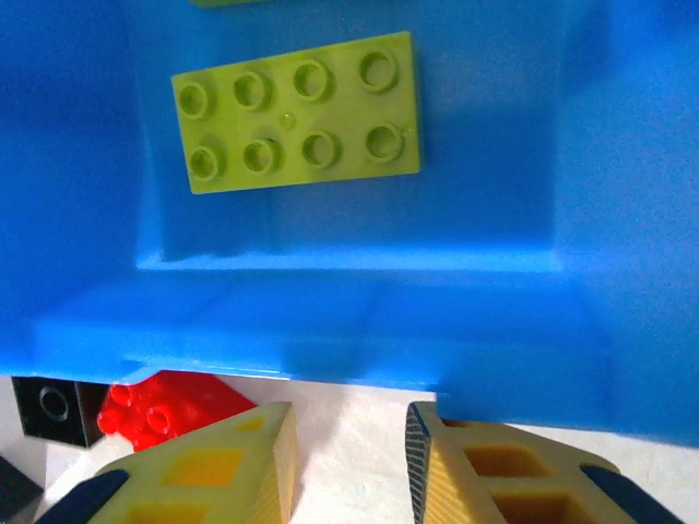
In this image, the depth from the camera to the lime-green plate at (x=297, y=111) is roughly 10.9 cm.
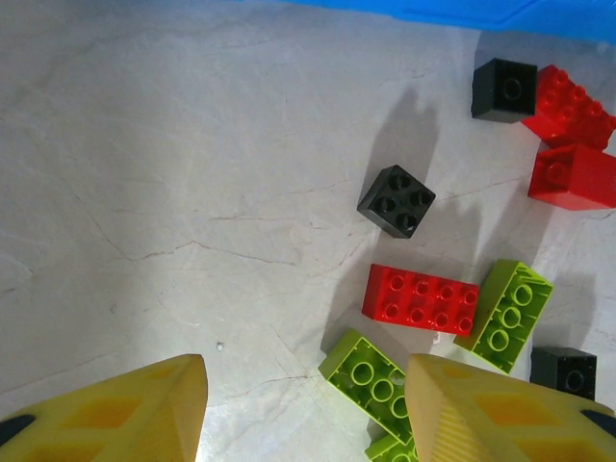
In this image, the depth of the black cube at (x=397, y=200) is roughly 21.4 cm.
